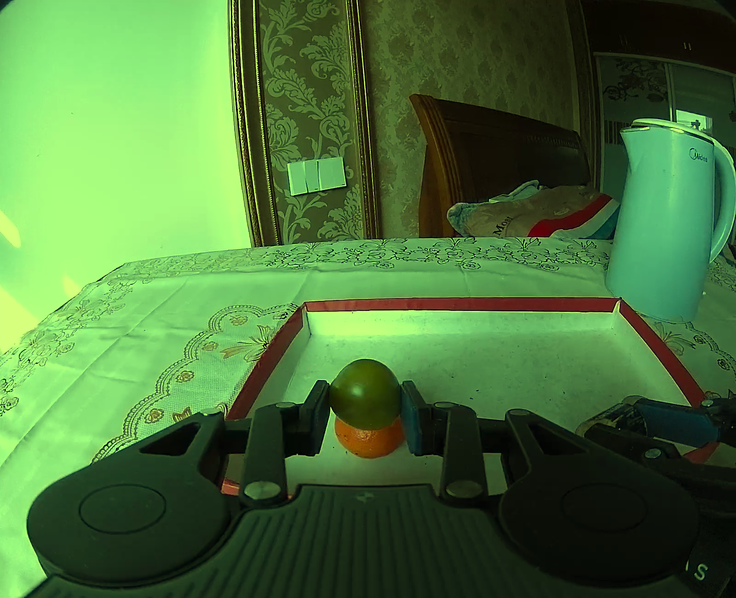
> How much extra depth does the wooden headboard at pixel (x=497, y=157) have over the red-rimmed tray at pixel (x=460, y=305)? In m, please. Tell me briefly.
By about 1.001 metres.
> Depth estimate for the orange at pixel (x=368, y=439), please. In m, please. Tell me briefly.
0.182 metres or so.
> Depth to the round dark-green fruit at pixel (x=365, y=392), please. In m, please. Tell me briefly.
It's 0.140 metres away.
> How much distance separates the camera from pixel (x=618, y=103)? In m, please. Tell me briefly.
2.281 metres, roughly.
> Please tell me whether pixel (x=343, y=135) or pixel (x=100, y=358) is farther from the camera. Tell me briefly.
Farther: pixel (x=343, y=135)
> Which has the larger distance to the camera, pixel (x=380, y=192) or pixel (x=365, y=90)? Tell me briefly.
It would be pixel (x=380, y=192).
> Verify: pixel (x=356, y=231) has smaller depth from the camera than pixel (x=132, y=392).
nope
